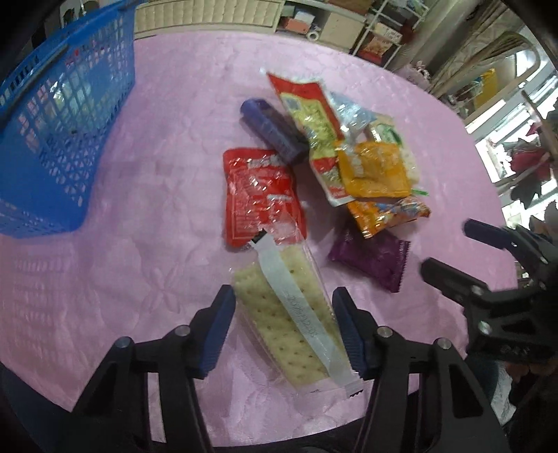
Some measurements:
Q: how much farther is the spot at (x=388, y=153) compared to the spot at (x=347, y=263)
(in millimetres) Digits only.
A: 32
Q: What's the camera depth reading for the spot at (x=348, y=339) (millimetres)? Digits only.
A: 78
Q: Tell me whether the spot at (x=389, y=207) is closer to the camera than the spot at (x=378, y=356).
A: no
Q: Depth of the spot at (x=405, y=334) from the viewer (millimetres)? Digits only.
A: 153
